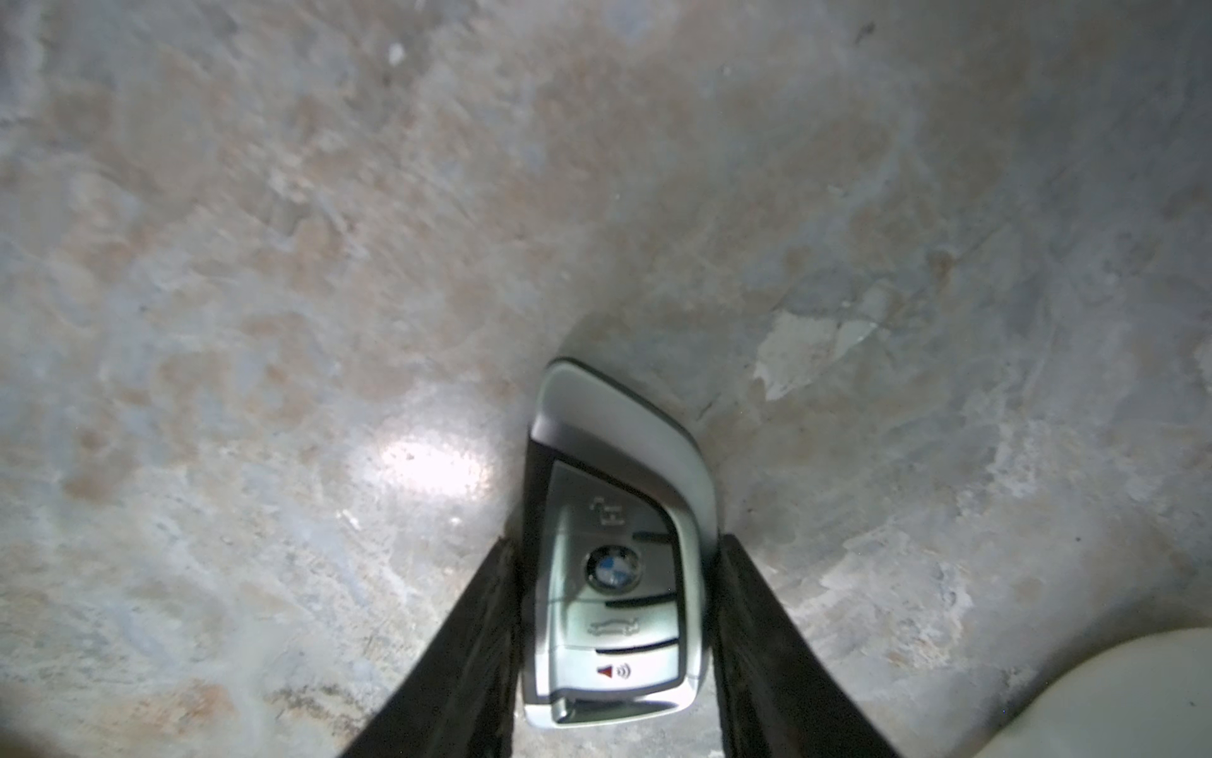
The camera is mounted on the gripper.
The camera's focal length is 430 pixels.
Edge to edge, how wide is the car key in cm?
The car key: about 3.9 centimetres.
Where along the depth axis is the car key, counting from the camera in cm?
Somewhere near 8.6 centimetres.
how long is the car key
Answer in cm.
6.7 centimetres or so.
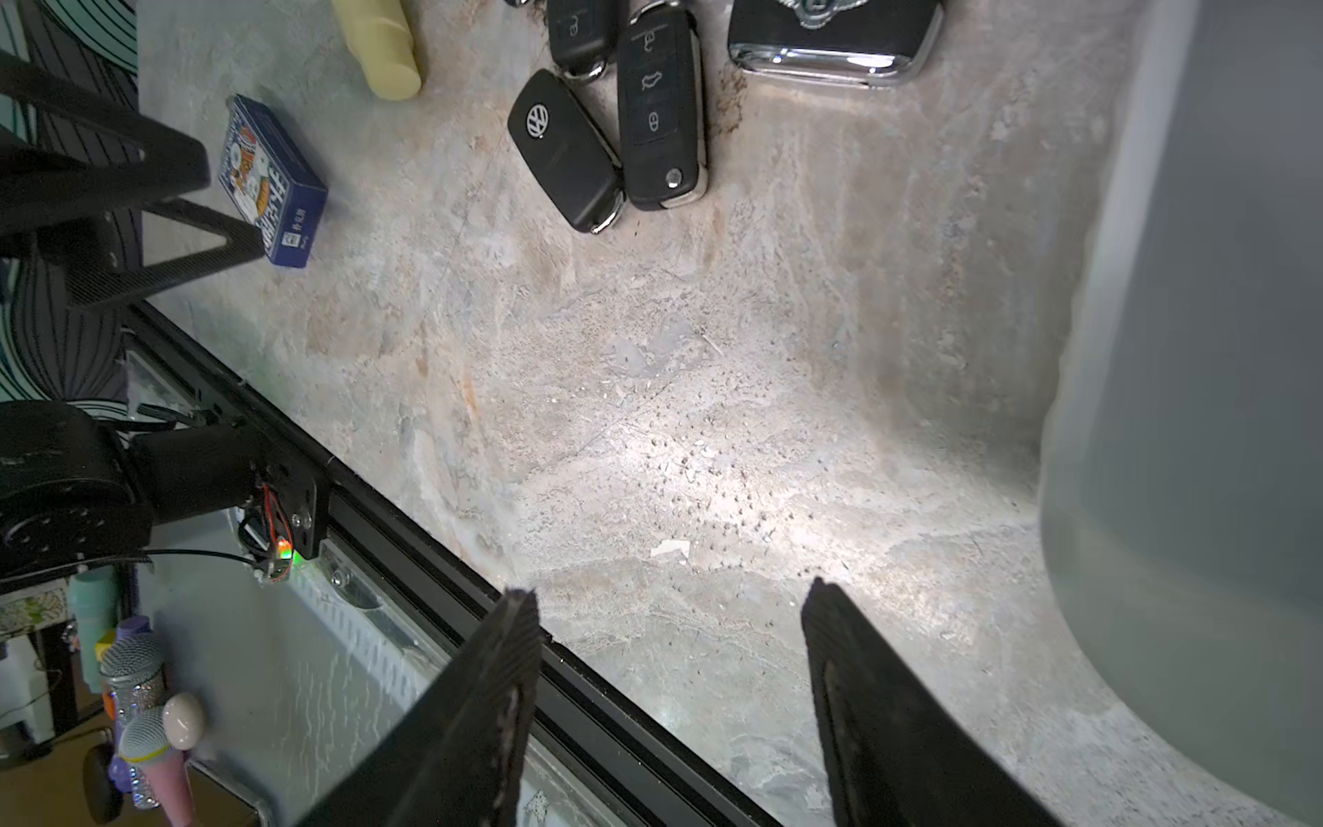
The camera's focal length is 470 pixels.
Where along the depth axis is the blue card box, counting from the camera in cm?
Somewhere near 30.8 centimetres.
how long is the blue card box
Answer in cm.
10.8 centimetres or so.
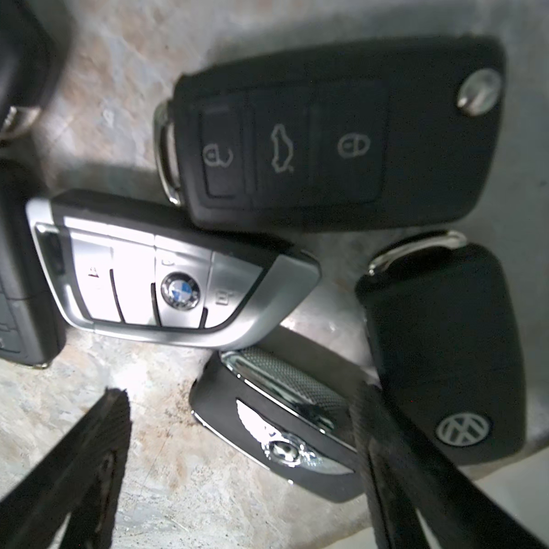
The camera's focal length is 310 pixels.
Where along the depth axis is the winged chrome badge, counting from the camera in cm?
Somewhere near 9.9 centimetres.
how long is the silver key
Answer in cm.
7.4 centimetres or so.
